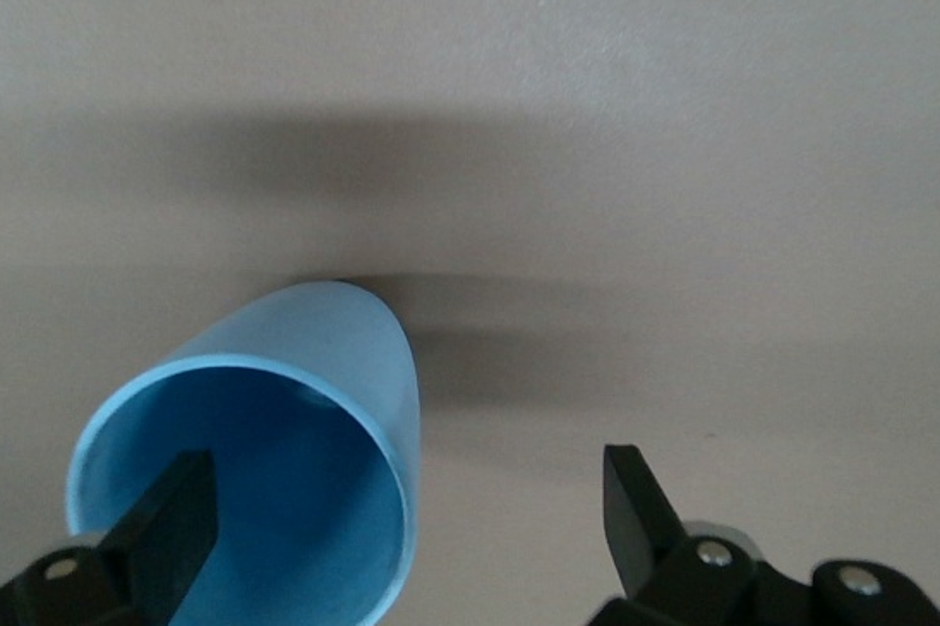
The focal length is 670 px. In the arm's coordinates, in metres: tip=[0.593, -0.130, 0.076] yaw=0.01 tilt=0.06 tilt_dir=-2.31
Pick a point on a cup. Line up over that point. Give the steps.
Cup: at (271, 465)
Spot straight below the gripper: (410, 460)
Gap right in the picture ≈ -0.049 m
Gap up in the picture ≈ -0.028 m
Picture right, in the arm's axes = (cos(yaw), sin(yaw)) = (cos(0.01), sin(0.01)) = (1.000, 0.010)
Picture up, in the arm's axes = (-sin(yaw), cos(yaw)) = (-0.010, 1.000)
Move = gap right × picture right + gap up × picture up = -0.049 × (1.000, 0.010) + (-0.028) × (-0.010, 1.000) = (-0.049, -0.028) m
New position = tip + move = (0.593, -0.130) + (-0.049, -0.028) = (0.544, -0.158) m
Distance to move = √((-0.049)² + (-0.028)²) = 0.056 m
Lined up before the move (within 0.02 m)? 0.056 ≥ 0.02, so no
